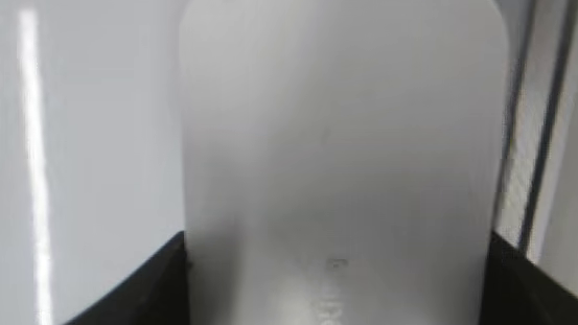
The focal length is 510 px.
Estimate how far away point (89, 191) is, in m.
0.191
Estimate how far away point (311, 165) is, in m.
0.095
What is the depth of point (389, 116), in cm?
9.3
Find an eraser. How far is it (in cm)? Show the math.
Pixel: (340, 134)
Edge pixels: (185, 194), (494, 194)
Apparent size = 494 − 185 = 309 px
Actual size ≈ 5.9 cm
Distance from the camera = focal length × actual size ÷ apparent size = 510 × 5.9 ÷ 309 = 9.7 cm
